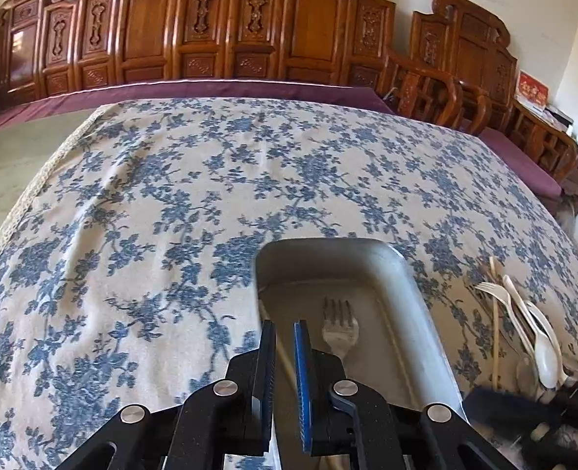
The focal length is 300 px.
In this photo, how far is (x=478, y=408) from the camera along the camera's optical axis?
4.43 inches

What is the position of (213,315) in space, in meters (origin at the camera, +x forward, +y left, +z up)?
(0.233, 0.061, -0.065)

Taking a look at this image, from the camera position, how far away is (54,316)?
20.0 cm

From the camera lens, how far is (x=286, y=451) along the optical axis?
0.533 ft

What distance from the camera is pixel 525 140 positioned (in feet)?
3.781

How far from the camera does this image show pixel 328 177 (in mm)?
406

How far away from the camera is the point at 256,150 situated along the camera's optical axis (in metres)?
0.439

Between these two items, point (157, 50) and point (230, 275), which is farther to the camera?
point (157, 50)

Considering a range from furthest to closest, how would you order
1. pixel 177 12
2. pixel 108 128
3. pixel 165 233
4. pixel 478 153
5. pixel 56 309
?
pixel 177 12
pixel 478 153
pixel 108 128
pixel 165 233
pixel 56 309

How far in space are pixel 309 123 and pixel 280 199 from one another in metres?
0.253

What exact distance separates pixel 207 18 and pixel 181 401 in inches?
51.41

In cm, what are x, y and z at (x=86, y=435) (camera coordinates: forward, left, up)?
(14.0, 14.3, -13.8)

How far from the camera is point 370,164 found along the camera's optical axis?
45.5 cm

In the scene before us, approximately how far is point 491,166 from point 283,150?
19.60 inches

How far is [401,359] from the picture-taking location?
0.725 feet

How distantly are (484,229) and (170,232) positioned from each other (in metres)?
0.424

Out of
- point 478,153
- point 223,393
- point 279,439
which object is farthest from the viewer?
point 478,153

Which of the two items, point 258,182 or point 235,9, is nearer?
point 258,182

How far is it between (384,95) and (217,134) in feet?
3.135

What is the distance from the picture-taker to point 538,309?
0.260 meters

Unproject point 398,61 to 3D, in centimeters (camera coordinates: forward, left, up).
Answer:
(101.1, -43.8, 70.6)

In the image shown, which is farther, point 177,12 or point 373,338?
point 177,12

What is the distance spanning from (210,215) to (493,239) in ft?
1.276
